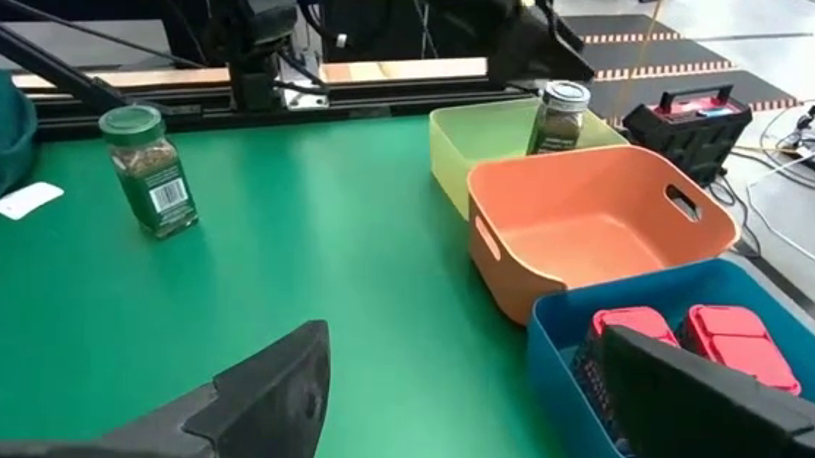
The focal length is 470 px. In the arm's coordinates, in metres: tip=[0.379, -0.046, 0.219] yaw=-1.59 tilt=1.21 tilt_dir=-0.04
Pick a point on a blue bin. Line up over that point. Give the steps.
Blue bin: at (713, 281)
Spot straight below the gripper: below the image
Error right in the image: about 0.233 m
Error up in the image: about 0.205 m
Image right, in the arm's axes = (cos(yaw), sin(yaw)) = (cos(-1.59), sin(-1.59)) = (-0.019, -1.000)
Image up, in the arm's axes = (-sin(yaw), cos(yaw)) = (1.000, -0.019)
Move = error right * image right + error up * image up = 0.233 * (-0.019, -1.000) + 0.205 * (1.000, -0.019) = (0.201, -0.237) m
Goal = tip + move = (0.379, -0.046) + (0.201, -0.237) = (0.580, -0.283) m
Distance to move = sqrt(0.201^2 + (-0.237)^2) = 0.311 m
Lined up to begin with (within 0.02 m)? 0.311 >= 0.02, so no
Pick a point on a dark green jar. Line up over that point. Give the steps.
Dark green jar: at (566, 95)
Spot straight below the gripper: below the image
Error right in the image: about 0.136 m
Error up in the image: about 0.394 m
Image right, in the arm's axes = (cos(yaw), sin(yaw)) = (cos(-1.59), sin(-1.59)) = (-0.019, -1.000)
Image up, in the arm's axes = (-sin(yaw), cos(yaw)) = (1.000, -0.019)
Move = error right * image right + error up * image up = 0.136 * (-0.019, -1.000) + 0.394 * (1.000, -0.019) = (0.391, -0.143) m
Goal = tip + move = (0.379, -0.046) + (0.391, -0.143) = (0.770, -0.189) m
Distance to move = sqrt(0.391^2 + (-0.143)^2) = 0.416 m
Lined up to begin with (within 0.02 m)? 0.416 >= 0.02, so no
